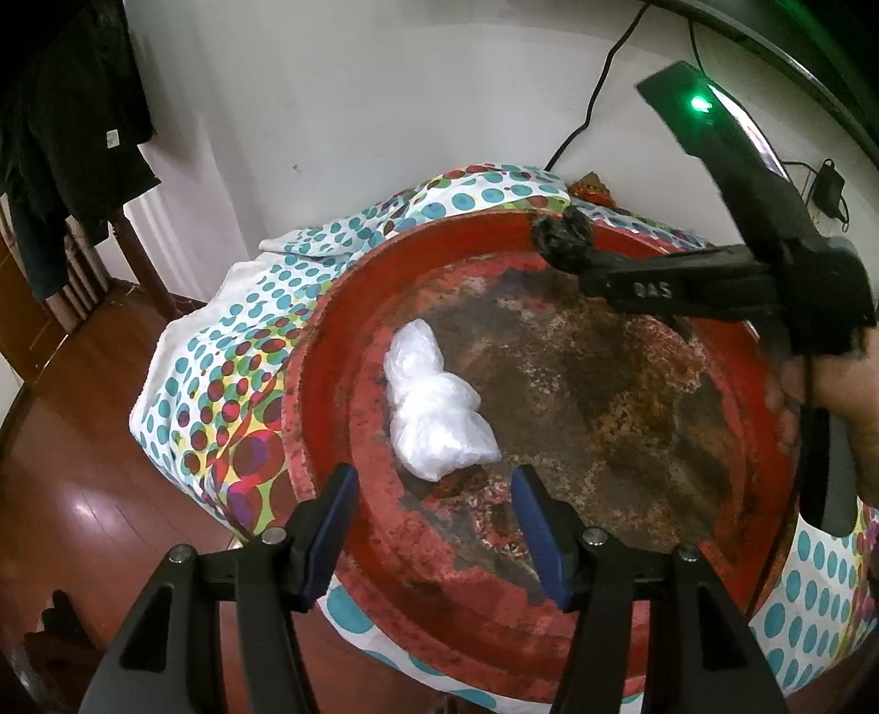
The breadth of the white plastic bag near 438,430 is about 1.5 inches.
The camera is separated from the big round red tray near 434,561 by 5.3 inches.
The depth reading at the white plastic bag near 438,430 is 5.1 inches.
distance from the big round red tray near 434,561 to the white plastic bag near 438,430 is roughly 2.4 inches
